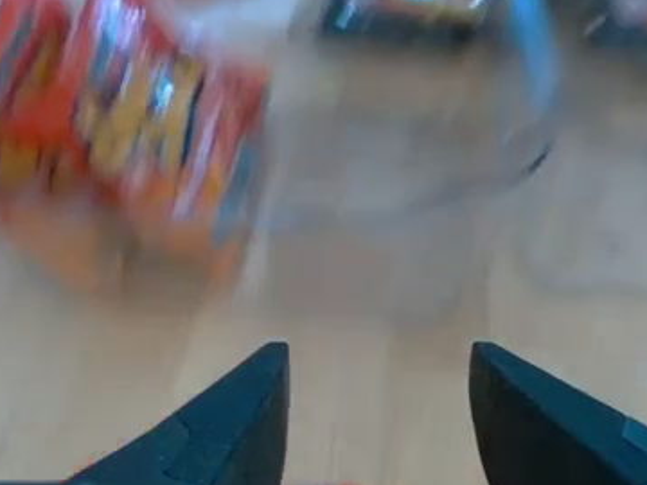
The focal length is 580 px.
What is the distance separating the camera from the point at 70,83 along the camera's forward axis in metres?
0.236

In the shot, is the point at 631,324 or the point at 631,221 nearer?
the point at 631,324

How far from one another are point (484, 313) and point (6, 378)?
229mm

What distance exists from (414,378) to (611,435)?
20.1 cm

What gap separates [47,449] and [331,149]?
218 millimetres

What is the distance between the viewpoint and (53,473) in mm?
240

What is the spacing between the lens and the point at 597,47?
0.382 meters

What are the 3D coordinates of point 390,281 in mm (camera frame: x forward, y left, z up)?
(297, -34, -20)

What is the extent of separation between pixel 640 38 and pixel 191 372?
1.117 feet

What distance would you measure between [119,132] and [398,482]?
7.36 inches

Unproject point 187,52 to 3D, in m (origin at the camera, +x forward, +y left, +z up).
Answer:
(0.280, 0.065, 0.090)

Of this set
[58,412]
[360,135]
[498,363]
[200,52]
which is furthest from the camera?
[360,135]

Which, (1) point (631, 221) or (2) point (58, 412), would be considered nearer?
(2) point (58, 412)

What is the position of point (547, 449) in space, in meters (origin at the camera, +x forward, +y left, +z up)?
(0.074, -0.029, -0.027)

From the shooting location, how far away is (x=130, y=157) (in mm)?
248

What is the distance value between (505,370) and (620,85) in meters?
0.362

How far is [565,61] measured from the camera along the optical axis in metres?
0.400

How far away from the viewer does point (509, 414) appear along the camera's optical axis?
85mm

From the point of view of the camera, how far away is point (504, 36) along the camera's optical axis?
1.296 ft

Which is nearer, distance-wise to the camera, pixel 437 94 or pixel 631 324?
pixel 631 324

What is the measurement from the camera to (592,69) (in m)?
0.396

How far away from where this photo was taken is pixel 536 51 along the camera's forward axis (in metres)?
0.406

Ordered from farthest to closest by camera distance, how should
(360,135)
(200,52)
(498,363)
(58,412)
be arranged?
(360,135) > (200,52) > (58,412) > (498,363)
